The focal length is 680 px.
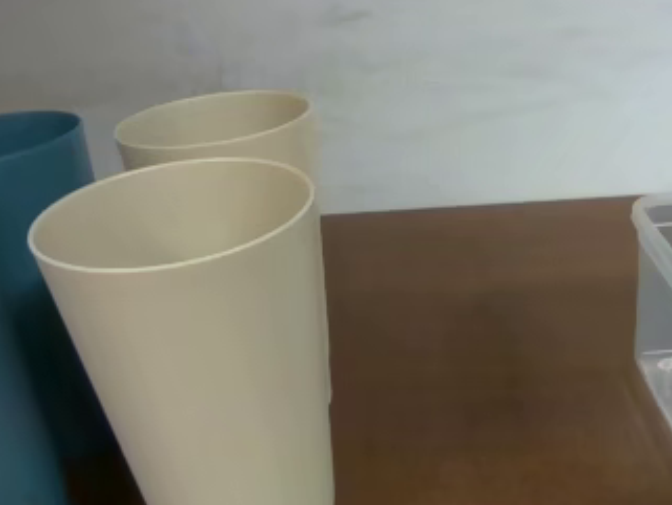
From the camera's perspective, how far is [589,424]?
34.6 centimetres

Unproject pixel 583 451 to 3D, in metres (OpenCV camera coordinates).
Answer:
(0.125, 0.101, 0.329)

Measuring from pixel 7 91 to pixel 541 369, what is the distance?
1.669ft

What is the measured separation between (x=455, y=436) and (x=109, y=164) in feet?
1.426

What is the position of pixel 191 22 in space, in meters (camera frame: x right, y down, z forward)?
(-0.116, -0.187, 0.581)

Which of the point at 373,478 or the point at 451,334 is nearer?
the point at 373,478

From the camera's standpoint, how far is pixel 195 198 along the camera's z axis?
0.267 m

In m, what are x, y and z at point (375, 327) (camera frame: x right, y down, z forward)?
(0.028, 0.051, 0.455)

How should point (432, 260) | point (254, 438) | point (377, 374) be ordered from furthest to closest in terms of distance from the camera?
point (432, 260), point (377, 374), point (254, 438)

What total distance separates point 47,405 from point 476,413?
0.717ft

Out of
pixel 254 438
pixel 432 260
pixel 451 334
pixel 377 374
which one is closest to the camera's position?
pixel 254 438

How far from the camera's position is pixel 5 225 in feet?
0.977

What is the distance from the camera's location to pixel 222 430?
21.8 cm

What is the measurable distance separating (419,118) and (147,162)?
350 mm

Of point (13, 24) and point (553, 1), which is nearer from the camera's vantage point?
point (553, 1)

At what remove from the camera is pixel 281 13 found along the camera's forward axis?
0.572 m

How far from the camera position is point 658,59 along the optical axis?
1.837 ft

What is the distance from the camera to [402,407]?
0.377m

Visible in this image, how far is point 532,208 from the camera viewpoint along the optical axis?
0.603 metres

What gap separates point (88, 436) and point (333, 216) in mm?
327

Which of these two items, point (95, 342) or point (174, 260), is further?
point (174, 260)

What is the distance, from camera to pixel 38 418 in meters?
0.286

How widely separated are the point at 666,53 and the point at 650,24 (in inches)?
1.16
